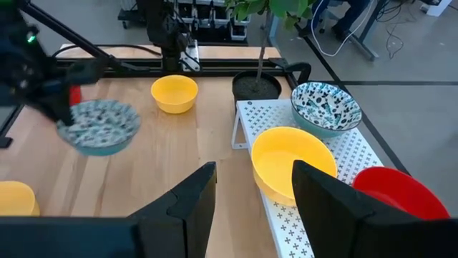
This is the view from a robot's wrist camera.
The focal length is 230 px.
Operator: remaining fingertip advance to the red mini bowl at pixel <382, 182>? Give it in centimeters.
Robot: Roughly 19.2 cm
Operator: remaining fingertip advance to the yellow bowl at pixel <285, 144>? Give it in centimeters.
Robot: Roughly 24.2 cm
Operator: remaining fingertip advance to the white perforated rack at pixel <262, 115>? Give it in centimeters.
Robot: Roughly 32.6 cm
Operator: Follow the gripper's pointing line: does it get within 4 cm of the white perforated rack at pixel <262, 115>? (Y/N)
Robot: N
Operator: Is the yellow bowl at pixel <285, 144> rightward of where the gripper currently is? (Y/N)
Robot: Y
